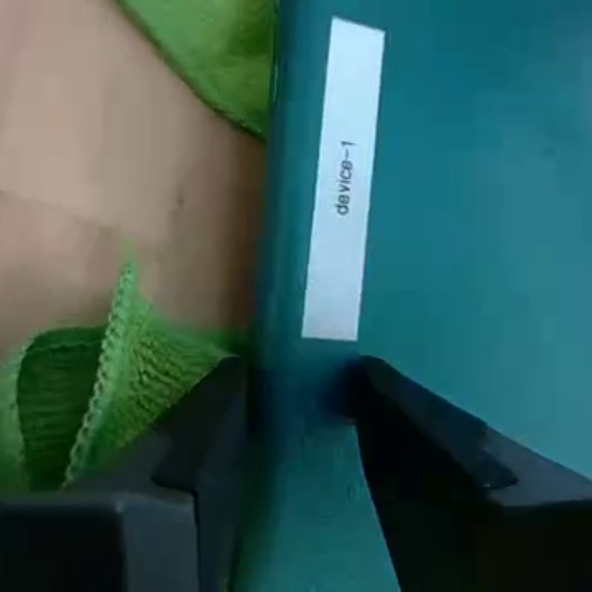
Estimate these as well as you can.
1. From fingertips to the green cloth at x=38, y=425, what's the distance?
A) 5.2 centimetres
B) 8.9 centimetres
A
2. Tell the distance of the fingers tips to the green fabric at x=209, y=33.
A) 8.0 centimetres
B) 11.7 centimetres
C) 25.2 centimetres
D) 17.2 centimetres
A
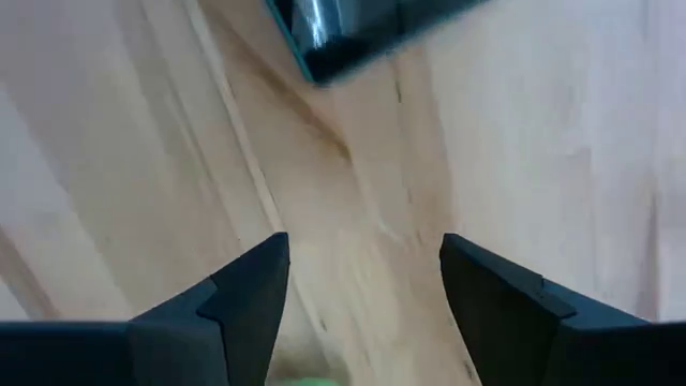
3. From fingertips to the thin dark tablet at x=339, y=31, what's the distance?
A) 11.4 centimetres
B) 23.9 centimetres
C) 50.1 centimetres
A
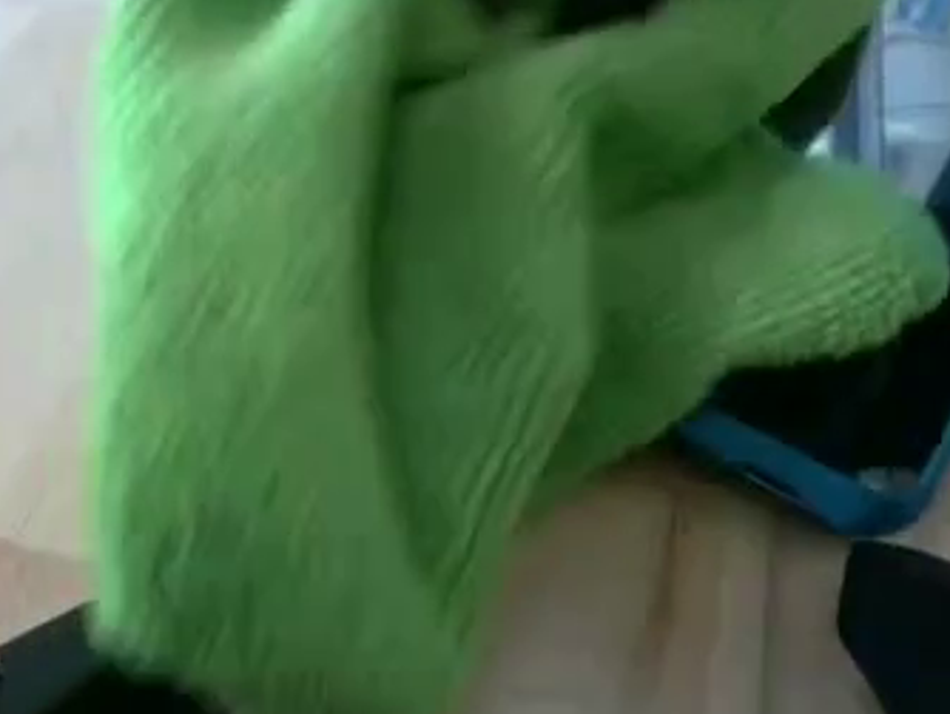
4. From fingertips to the green cloth at x=467, y=228, what's the distance?
A) 6.8 centimetres
B) 4.4 centimetres
C) 2.8 centimetres
D) 1.8 centimetres
B
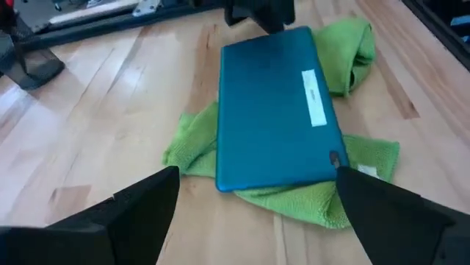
5. From fingertips to the green cloth at x=309, y=203, what's the distance?
A) 4.0 centimetres
B) 7.6 centimetres
B
